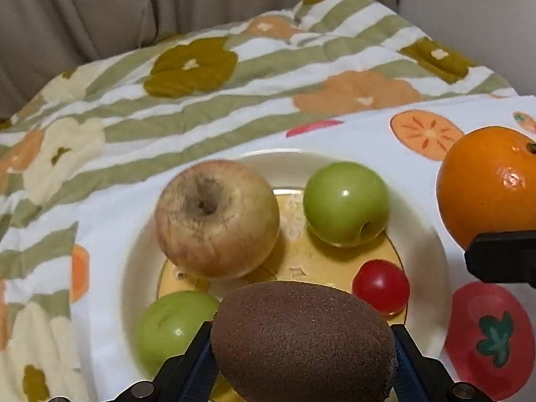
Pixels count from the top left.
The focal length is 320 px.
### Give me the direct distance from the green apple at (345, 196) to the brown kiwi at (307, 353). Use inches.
4 in

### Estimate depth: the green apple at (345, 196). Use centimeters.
17 cm

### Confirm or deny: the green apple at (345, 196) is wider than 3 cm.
yep

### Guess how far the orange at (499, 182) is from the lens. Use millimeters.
89 mm

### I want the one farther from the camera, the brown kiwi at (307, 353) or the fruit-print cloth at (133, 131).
the fruit-print cloth

